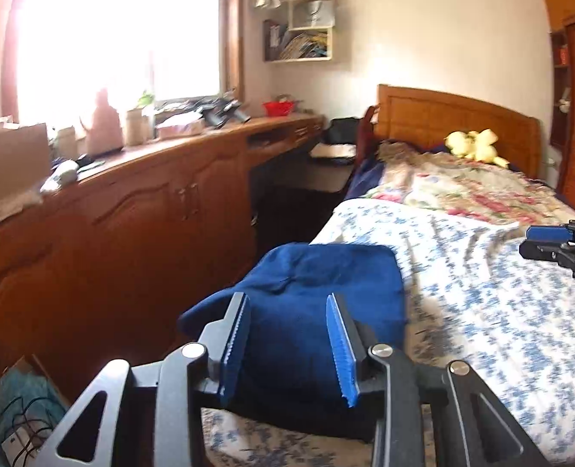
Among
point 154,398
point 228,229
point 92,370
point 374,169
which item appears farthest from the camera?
point 374,169

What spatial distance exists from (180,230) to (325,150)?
1.188m

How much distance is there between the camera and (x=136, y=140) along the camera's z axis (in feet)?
2.561

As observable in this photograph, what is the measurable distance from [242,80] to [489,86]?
1.892 meters

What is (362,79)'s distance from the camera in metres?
1.773

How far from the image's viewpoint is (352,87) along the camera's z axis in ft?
6.009

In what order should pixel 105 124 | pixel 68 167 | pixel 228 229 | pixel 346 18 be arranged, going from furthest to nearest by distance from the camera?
pixel 346 18
pixel 228 229
pixel 105 124
pixel 68 167

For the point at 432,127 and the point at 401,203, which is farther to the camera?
the point at 432,127

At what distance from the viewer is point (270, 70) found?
6.064 ft

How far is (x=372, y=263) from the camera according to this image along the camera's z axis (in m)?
0.399

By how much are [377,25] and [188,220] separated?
79.61 inches

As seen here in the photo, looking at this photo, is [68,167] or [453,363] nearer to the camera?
[453,363]

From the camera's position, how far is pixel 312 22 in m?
1.506

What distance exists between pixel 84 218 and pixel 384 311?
58.1cm

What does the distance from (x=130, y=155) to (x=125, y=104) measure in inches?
14.91

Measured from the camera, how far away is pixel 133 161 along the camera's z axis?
53.9 centimetres

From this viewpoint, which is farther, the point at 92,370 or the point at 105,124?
the point at 105,124

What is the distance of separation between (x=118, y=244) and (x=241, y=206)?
593 millimetres

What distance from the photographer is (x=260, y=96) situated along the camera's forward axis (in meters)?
1.809

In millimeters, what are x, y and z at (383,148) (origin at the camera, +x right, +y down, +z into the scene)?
(616, -548, 1550)

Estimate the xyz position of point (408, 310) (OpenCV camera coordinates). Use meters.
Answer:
(0.209, 0.133, 0.409)

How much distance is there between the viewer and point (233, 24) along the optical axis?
1306 millimetres

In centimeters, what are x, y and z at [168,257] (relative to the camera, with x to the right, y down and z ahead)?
(-35.0, 6.9, 71.5)
